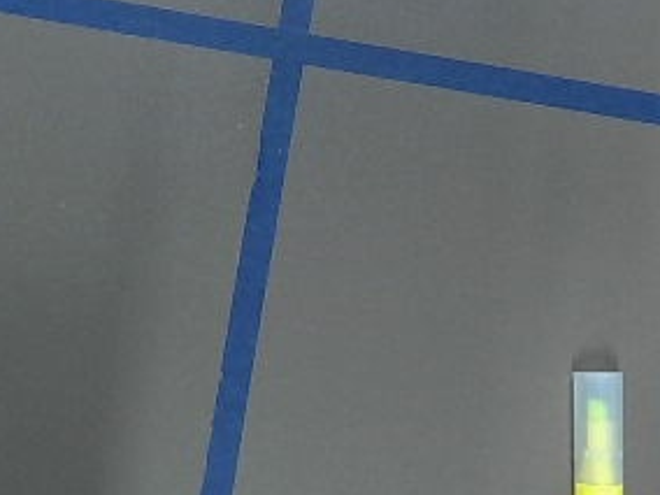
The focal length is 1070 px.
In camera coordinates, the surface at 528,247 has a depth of 13.9in.
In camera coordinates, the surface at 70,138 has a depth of 13.6in.
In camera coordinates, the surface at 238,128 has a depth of 13.7in.
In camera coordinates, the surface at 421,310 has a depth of 13.7in.
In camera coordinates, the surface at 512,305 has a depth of 13.8in.
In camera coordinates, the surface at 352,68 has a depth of 13.9in.
